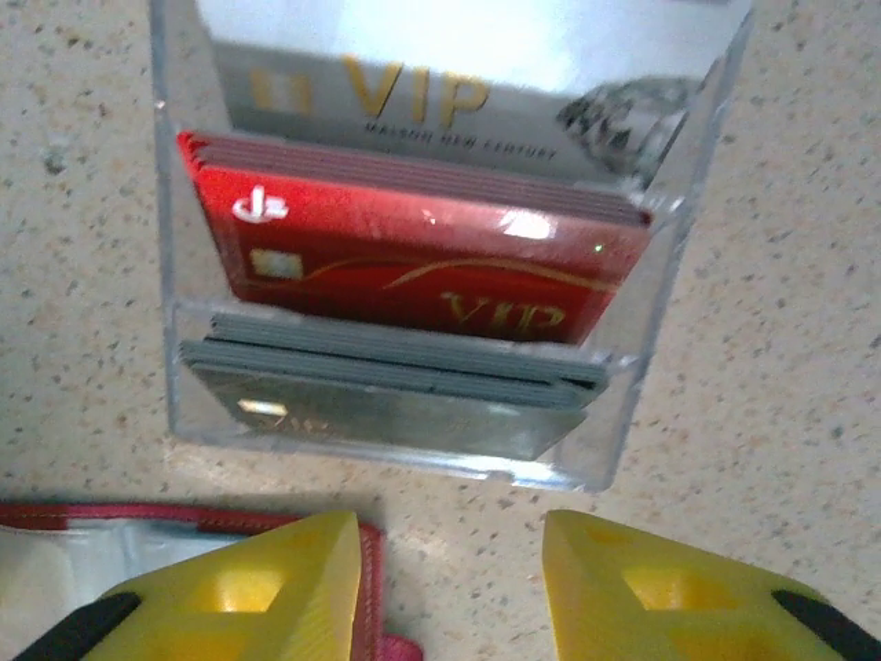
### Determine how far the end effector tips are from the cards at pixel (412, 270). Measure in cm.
5.4 centimeters.

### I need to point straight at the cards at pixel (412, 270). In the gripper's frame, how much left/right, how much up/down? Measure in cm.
Left: 0.8 centimeters, up: 3.4 centimeters.

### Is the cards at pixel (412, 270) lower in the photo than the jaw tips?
No.

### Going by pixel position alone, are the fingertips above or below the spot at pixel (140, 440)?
Below.

